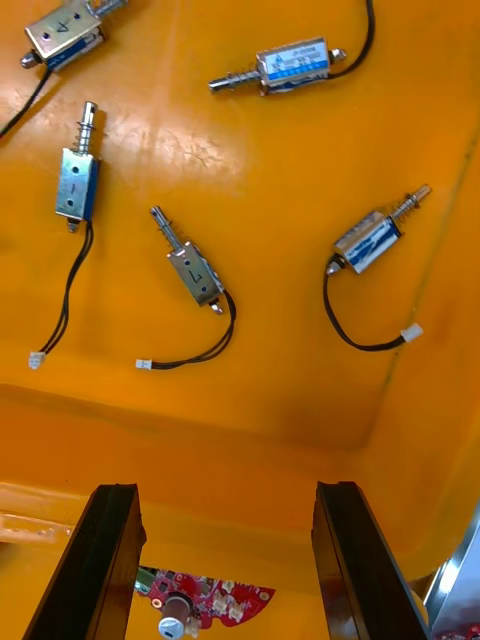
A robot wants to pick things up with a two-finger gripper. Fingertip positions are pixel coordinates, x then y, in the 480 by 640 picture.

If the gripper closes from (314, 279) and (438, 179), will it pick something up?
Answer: Yes

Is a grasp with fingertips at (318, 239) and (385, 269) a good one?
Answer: Yes

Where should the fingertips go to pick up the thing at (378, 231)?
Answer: [[350, 198], [397, 259]]

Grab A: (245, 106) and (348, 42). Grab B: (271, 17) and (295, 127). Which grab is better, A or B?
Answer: B

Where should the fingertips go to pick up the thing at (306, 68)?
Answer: [[257, 32], [274, 123]]

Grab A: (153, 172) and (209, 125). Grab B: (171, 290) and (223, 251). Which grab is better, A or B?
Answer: B

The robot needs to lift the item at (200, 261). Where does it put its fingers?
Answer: [[161, 280], [223, 242]]

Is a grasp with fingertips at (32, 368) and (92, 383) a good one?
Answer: No

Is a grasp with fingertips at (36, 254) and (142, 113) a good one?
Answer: Yes

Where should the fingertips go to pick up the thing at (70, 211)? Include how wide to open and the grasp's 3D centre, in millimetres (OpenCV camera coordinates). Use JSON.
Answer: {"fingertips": [[49, 234], [116, 250]], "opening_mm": 33, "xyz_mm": [-73, -34, 195]}

